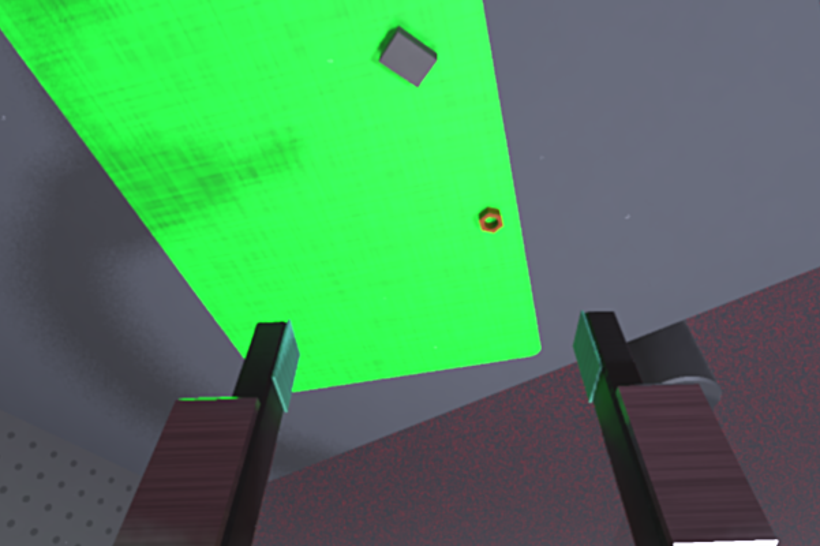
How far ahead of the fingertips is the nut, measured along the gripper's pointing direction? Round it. 0.24 m.
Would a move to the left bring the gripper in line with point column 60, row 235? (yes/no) Yes.
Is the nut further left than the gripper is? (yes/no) No.
